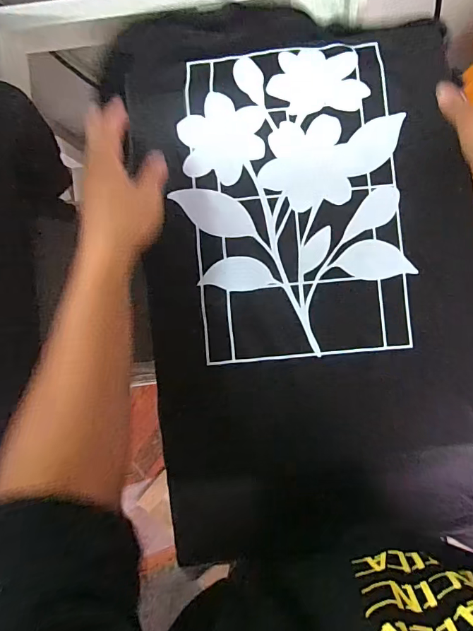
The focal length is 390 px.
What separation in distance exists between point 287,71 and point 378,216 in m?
0.21

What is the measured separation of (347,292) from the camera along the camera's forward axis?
1.436ft

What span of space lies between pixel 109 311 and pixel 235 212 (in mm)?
175

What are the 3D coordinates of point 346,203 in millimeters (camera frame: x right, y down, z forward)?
(129, -131, 431)

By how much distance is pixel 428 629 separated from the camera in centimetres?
26.0

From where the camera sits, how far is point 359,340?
438 millimetres

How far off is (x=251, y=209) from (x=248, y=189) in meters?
0.02

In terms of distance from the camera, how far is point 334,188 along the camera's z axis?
0.43m

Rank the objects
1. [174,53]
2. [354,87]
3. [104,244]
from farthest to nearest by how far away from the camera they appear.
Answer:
[174,53] → [354,87] → [104,244]

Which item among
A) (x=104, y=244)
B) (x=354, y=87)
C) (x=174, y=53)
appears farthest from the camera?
(x=174, y=53)

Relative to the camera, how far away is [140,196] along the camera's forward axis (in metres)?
0.41

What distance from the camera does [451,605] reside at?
0.27 meters

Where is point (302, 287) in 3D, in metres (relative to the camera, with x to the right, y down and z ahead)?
(0.078, -0.035, 0.444)

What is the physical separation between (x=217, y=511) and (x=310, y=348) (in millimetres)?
226

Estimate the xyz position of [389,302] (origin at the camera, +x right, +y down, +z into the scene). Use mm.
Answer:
(176, -16, 429)

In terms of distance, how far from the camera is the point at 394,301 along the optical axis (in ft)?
1.40

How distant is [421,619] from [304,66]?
0.53 metres

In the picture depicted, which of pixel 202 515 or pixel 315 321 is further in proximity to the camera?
pixel 202 515

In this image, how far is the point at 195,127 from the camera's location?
462 mm

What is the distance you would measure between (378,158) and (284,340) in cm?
23.9

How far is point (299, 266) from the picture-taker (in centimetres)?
44.5

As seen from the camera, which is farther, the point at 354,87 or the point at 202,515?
the point at 202,515
